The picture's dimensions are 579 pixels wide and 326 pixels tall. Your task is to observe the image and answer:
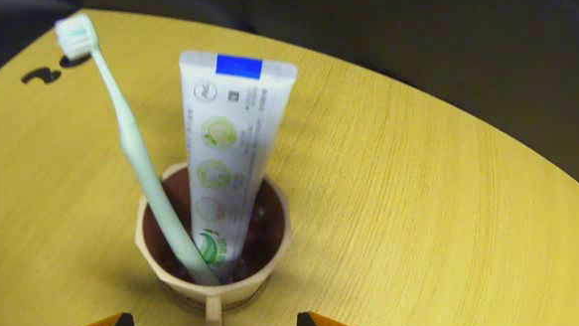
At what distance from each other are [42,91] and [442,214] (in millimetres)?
480

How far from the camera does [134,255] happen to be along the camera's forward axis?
0.219 metres

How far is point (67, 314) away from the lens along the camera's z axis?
0.586 ft

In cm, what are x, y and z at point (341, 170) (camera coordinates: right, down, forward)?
(4.9, 0.7, 29.4)

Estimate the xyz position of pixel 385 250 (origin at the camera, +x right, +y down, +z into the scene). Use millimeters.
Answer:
(86, 82, 257)

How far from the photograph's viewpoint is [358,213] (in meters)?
0.273

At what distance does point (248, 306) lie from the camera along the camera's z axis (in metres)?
0.215

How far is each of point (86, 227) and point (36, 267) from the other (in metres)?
0.065

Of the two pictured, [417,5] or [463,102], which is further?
[463,102]

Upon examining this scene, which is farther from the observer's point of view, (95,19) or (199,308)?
(95,19)

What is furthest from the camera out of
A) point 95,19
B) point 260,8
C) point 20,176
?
point 95,19

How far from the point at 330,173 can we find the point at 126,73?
267 millimetres

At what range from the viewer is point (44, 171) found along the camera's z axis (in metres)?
0.243

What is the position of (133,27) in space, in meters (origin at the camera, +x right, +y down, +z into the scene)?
(-0.214, -0.232, 0.388)

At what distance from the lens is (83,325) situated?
0.178 metres

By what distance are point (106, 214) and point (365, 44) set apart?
349 millimetres

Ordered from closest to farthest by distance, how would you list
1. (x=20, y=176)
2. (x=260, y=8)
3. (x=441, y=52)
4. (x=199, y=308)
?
(x=199, y=308) → (x=20, y=176) → (x=441, y=52) → (x=260, y=8)

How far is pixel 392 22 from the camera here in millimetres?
300

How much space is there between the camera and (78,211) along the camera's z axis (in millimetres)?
230

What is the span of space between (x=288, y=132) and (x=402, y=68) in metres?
0.186

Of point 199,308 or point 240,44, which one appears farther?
point 240,44

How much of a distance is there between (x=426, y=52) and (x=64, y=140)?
16.09 inches

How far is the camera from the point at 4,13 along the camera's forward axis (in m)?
0.331
